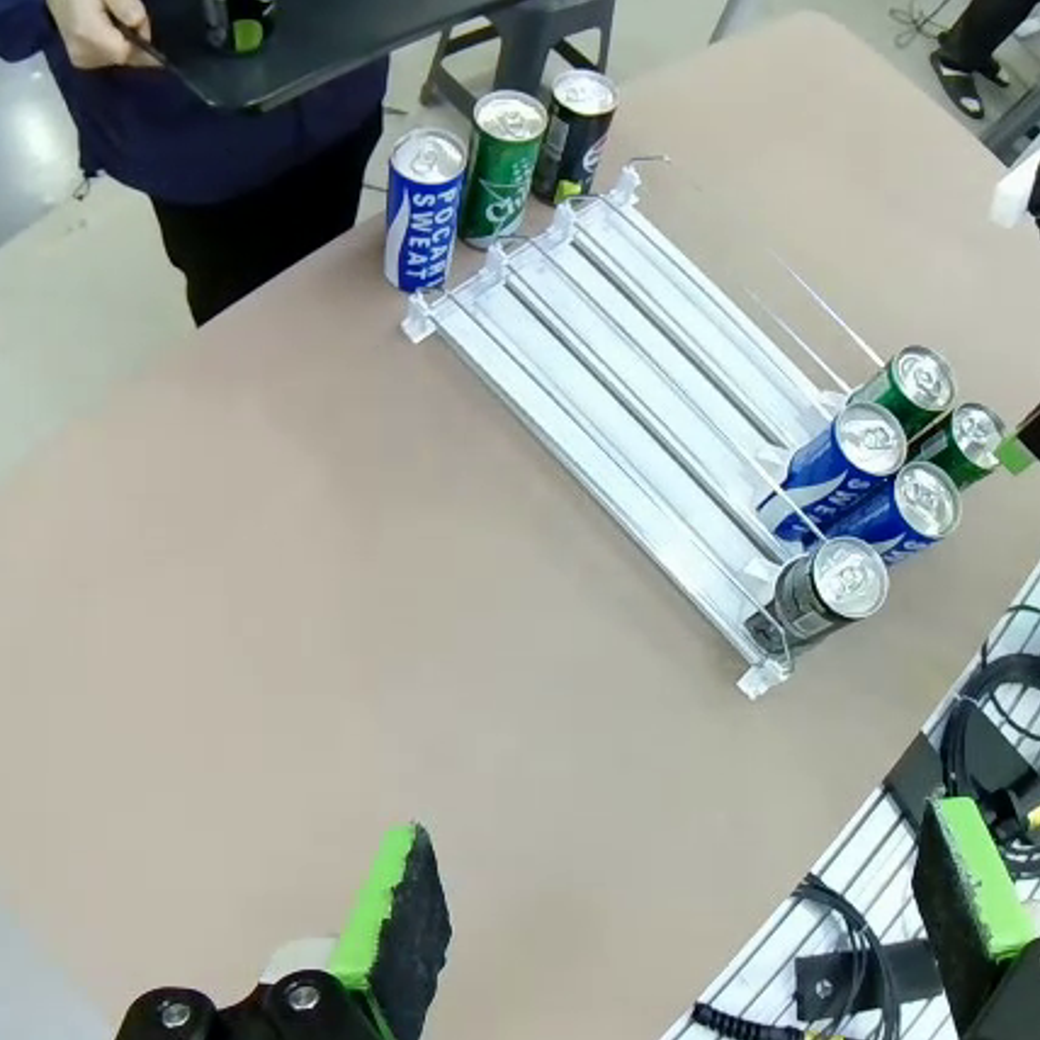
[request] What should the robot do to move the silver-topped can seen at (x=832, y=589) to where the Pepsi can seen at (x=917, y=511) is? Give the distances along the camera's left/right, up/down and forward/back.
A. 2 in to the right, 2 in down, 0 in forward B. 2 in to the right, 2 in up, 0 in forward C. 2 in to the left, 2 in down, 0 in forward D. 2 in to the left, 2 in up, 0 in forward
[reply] B. 2 in to the right, 2 in up, 0 in forward
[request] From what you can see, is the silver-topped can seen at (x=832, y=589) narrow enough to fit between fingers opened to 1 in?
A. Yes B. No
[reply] B. No
